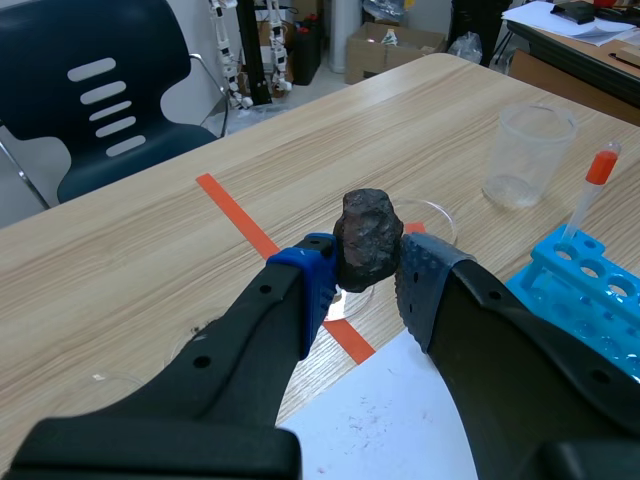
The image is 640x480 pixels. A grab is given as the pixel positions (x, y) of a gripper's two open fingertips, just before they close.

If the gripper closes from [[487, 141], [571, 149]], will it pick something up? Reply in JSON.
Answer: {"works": true}

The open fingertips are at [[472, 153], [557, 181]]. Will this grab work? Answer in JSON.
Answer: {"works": false, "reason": "slips"}

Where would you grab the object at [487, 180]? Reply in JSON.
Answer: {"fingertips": [[487, 133], [573, 155]]}

